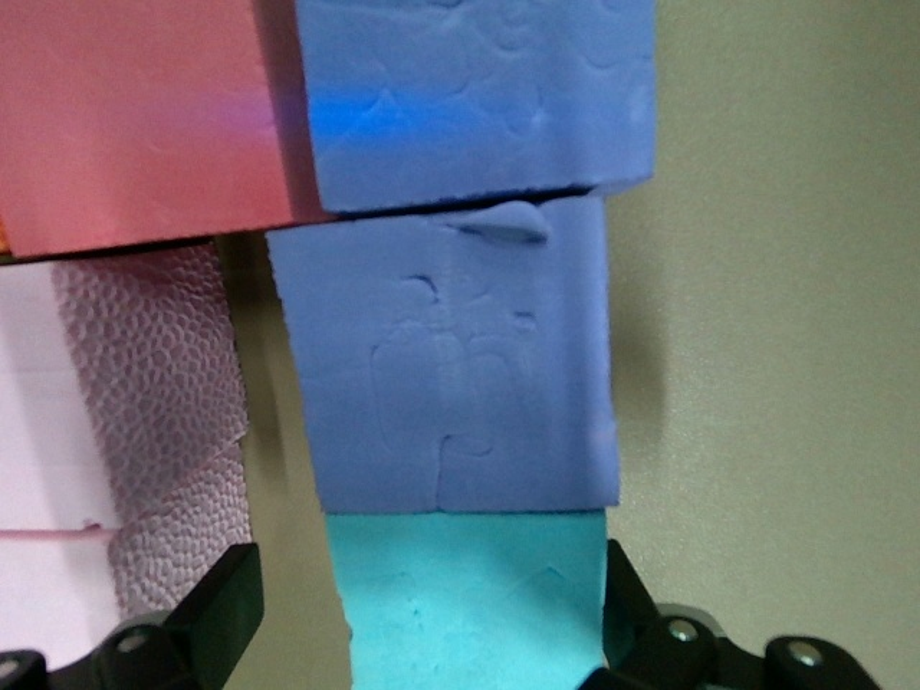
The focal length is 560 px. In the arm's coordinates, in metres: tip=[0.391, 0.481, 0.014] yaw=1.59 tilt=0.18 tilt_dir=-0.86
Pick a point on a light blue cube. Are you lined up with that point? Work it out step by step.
Light blue cube: at (475, 605)
Spot straight below the gripper: (426, 549)
Gap right in the image ≈ 0.018 m
Gap up in the image ≈ 0.016 m (as if seen from straight overhead; perspective puts the point's pixel below the landing spot)
Image right, in the arm's axes = (cos(yaw), sin(yaw)) = (cos(1.59), sin(1.59)) = (-0.019, 1.000)
Image up, in the arm's axes = (-sin(yaw), cos(yaw)) = (-1.000, -0.019)
Move = gap right × image right + gap up × image up = 0.018 × (-0.019, 1.000) + 0.016 × (-1.000, -0.019) = (-0.016, 0.018) m
Goal = tip + move = (0.391, 0.481) + (-0.016, 0.018) = (0.375, 0.499) m
Length of the move = √((-0.016)² + 0.018²) = 0.024 m
Lined up (within 0.02 m)? 0.024 ≥ 0.02, so no
